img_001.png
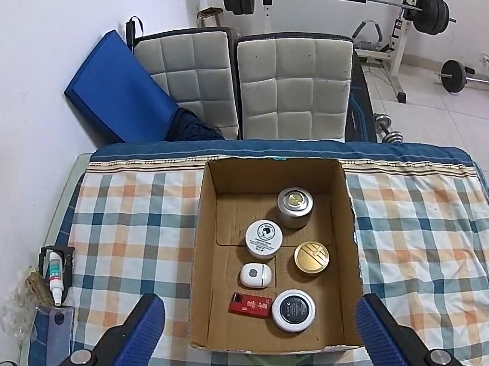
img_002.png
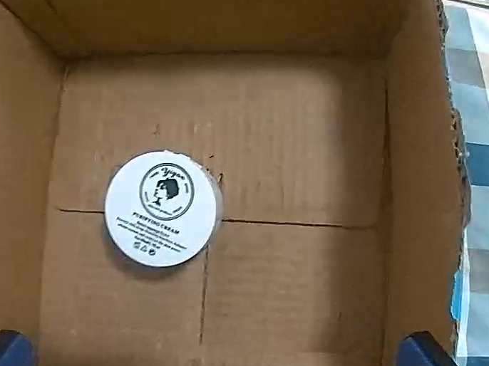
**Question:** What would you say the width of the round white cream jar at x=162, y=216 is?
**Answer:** Roughly 7.0 cm.

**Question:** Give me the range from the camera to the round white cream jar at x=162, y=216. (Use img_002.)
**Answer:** Around 25.8 cm.

